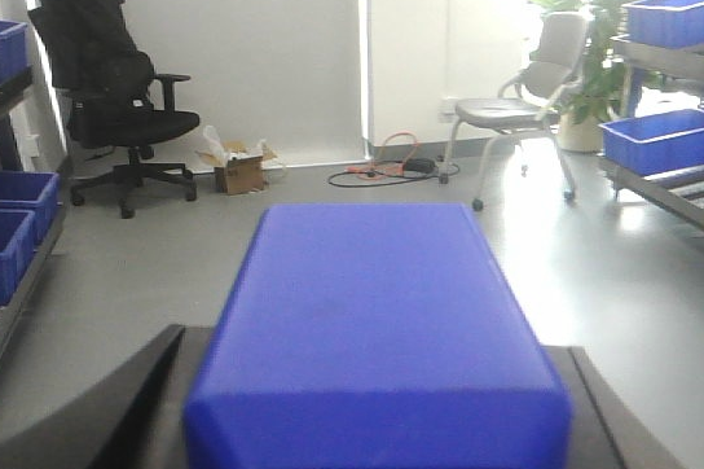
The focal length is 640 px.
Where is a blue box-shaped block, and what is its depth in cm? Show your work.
Pixel: (374, 350)
Edge pixels: (190, 392), (566, 392)
Size in the image = 566 - 190 = 376 px
Real size: about 4.2 cm
Depth = focal length * real size / size in the image = 640 * 4.2 / 376 = 7.1 cm
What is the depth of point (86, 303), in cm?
223.9
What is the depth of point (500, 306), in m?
0.087
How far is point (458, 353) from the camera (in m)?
0.077
